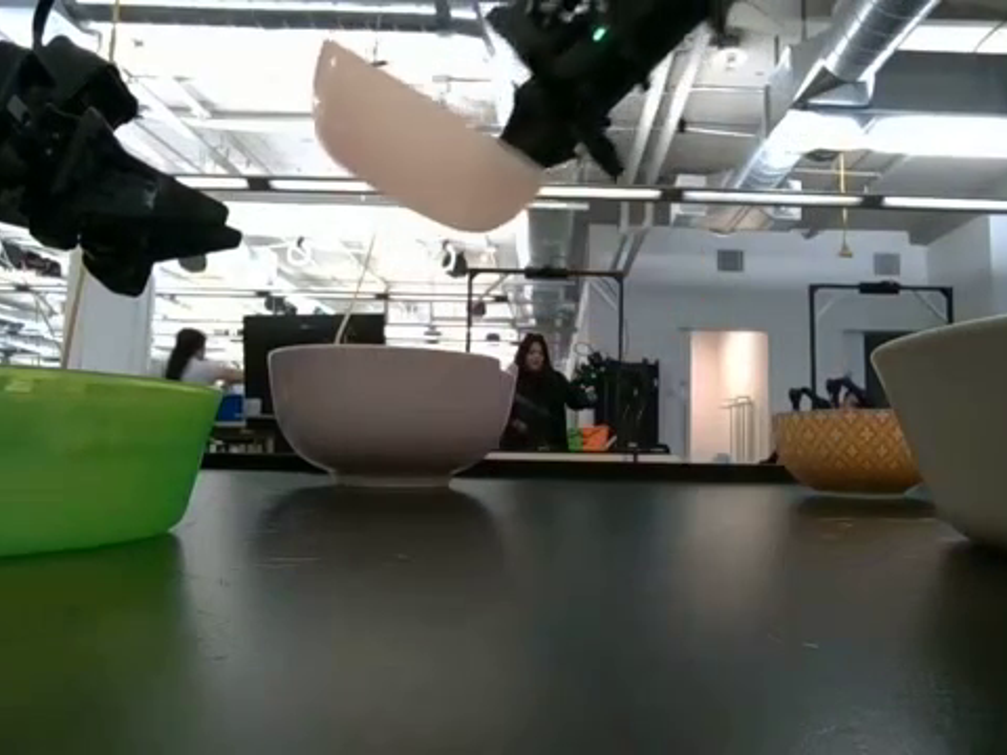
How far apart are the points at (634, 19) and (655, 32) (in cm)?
1.8
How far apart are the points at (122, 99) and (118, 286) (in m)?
0.121
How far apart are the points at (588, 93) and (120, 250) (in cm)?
32.9
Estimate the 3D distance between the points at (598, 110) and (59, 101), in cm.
34.5
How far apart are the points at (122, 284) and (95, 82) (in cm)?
12.6
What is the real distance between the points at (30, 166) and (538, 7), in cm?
34.9
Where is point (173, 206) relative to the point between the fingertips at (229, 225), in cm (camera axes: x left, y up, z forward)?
1.8, 0.4, -2.9
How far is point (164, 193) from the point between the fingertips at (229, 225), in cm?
3.9
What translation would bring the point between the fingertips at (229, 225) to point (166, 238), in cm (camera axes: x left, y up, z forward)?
4.1, -0.7, 0.5
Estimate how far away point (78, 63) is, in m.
0.392
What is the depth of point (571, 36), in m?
0.523
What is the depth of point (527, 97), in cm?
51.1
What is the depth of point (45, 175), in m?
0.364
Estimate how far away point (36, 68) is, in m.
0.320
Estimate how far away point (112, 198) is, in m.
0.371
